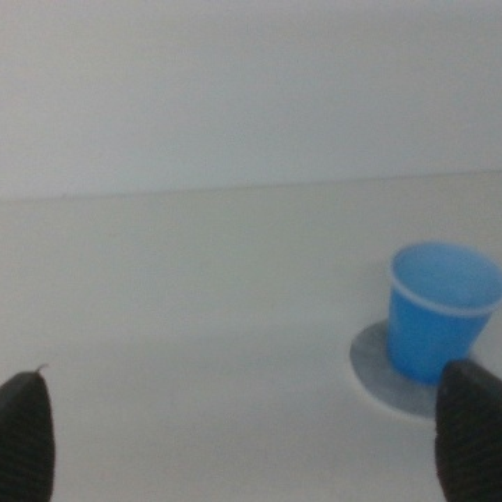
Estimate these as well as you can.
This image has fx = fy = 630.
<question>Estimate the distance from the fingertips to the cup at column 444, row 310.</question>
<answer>26.4 centimeters</answer>
